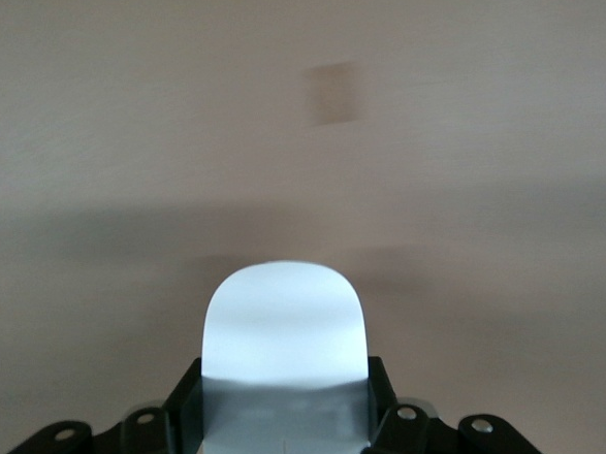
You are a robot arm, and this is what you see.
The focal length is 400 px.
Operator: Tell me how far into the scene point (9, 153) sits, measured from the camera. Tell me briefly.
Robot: I'd estimate 20.6 cm.
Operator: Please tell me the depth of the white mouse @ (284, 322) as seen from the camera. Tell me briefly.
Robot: It's 14.2 cm away.
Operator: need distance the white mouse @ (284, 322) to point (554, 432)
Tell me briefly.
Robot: Looks like 18.4 cm.
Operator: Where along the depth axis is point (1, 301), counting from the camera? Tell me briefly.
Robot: Estimated at 21.9 cm.
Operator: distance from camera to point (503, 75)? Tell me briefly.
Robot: Around 19.1 cm.
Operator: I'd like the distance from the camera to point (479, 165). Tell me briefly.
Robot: 19.8 cm or so.
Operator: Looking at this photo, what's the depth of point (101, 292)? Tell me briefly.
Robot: Point (101, 292) sits about 21.6 cm away.
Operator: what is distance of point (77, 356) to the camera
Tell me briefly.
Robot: I'd estimate 22.2 cm.
